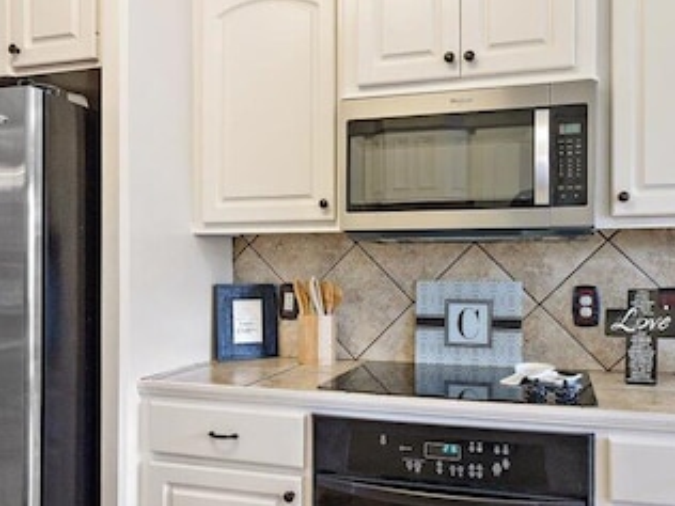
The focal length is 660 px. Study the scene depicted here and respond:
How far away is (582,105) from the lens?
177cm

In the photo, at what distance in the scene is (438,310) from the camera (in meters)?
2.23

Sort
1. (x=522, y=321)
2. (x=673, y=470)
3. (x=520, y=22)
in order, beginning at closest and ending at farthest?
(x=673, y=470)
(x=520, y=22)
(x=522, y=321)

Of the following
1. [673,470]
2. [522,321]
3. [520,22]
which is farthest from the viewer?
[522,321]

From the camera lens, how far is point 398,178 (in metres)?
1.94

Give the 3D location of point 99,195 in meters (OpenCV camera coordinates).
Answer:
(-0.71, -0.17, 2.01)

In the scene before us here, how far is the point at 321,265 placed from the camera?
95.4 inches

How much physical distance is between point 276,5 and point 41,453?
151 centimetres

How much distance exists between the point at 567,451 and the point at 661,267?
0.82 metres

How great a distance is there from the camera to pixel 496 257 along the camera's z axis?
87.3 inches

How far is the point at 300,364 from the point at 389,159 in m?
0.77

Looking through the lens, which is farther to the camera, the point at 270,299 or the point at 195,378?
the point at 270,299

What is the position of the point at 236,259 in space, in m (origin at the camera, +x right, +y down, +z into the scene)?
(-0.38, 0.03, 2.52)

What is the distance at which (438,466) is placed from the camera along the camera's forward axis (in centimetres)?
162

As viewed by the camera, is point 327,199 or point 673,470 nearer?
point 673,470

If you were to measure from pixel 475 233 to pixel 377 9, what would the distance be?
2.32 ft

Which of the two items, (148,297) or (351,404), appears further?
(148,297)

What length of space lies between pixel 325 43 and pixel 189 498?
4.67 ft

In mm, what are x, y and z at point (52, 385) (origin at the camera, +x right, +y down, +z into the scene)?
(-775, 364, 1821)

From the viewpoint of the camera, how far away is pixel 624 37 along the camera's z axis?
1816 mm

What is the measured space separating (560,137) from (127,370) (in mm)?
1369

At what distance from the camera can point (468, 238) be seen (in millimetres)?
1967

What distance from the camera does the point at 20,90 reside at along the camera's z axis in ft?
5.85
